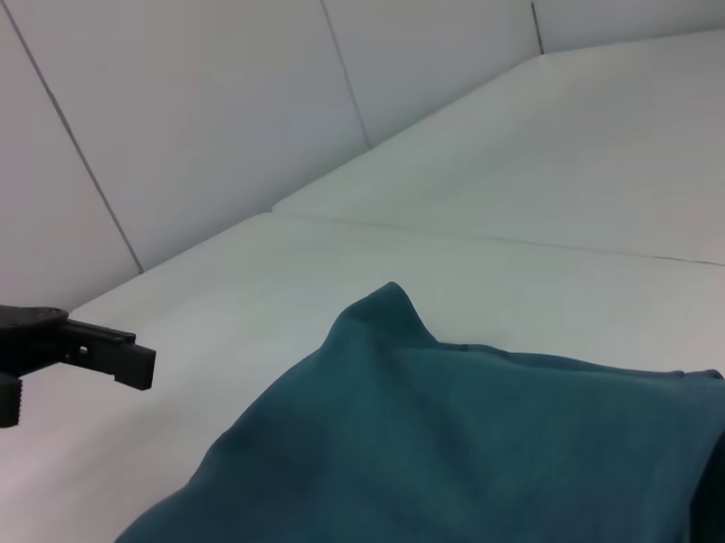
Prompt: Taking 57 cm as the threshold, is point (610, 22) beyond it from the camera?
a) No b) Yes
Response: b

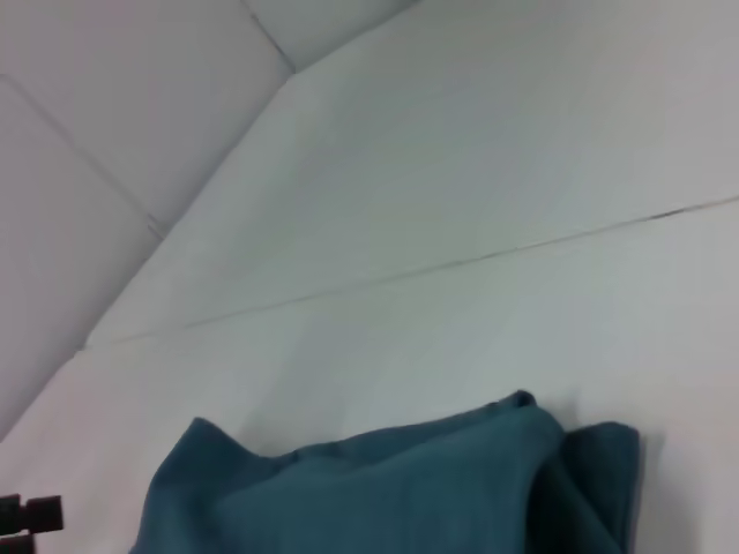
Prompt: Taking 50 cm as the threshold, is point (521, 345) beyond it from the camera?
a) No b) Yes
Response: a

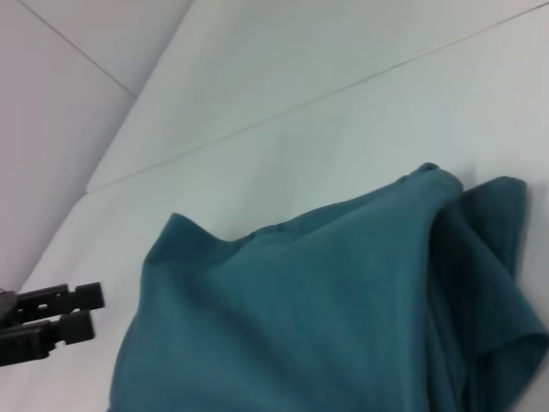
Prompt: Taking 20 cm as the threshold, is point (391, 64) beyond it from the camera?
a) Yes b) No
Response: a

